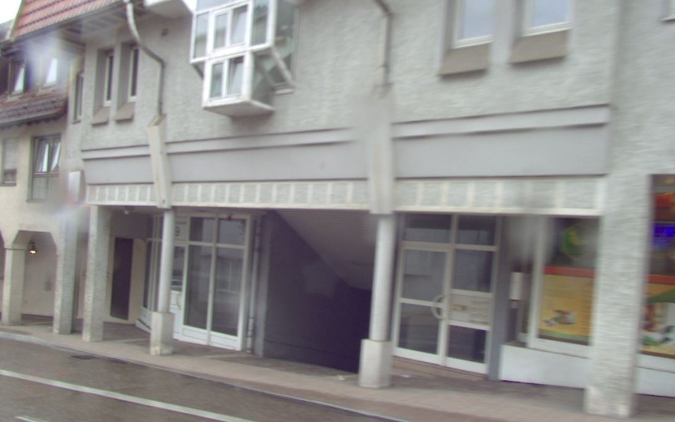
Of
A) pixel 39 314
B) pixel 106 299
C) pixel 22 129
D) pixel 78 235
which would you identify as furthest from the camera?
pixel 39 314

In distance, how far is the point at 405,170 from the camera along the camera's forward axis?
9407 mm

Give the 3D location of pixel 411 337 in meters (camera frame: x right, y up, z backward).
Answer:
(1.45, -2.44, -12.24)

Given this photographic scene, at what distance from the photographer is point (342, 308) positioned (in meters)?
15.9

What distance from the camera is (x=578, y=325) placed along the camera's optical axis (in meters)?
9.66

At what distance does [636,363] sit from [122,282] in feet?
55.7

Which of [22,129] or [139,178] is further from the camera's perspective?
[22,129]

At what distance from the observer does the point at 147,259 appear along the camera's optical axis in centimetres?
1901

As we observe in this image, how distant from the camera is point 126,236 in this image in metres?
18.5

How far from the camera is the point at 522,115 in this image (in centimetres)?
822

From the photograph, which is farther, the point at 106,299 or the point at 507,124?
the point at 106,299

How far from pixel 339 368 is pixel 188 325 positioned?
167 inches

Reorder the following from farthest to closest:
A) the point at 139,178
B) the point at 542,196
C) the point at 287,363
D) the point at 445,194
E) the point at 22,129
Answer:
the point at 22,129, the point at 139,178, the point at 287,363, the point at 445,194, the point at 542,196

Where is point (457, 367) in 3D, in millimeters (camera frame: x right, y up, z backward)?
(2070, -2645, -10729)

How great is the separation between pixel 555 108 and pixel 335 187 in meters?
3.64

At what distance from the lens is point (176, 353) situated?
12771 mm

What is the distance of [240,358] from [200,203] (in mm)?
3178

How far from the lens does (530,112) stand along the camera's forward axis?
8.19 meters

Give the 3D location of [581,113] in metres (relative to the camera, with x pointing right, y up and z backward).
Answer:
(2.91, 1.12, -7.75)

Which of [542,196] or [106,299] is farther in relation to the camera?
[106,299]

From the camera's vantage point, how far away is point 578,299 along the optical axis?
9.73 meters

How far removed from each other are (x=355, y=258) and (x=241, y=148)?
4.32 metres

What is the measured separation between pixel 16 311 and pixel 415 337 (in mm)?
13950
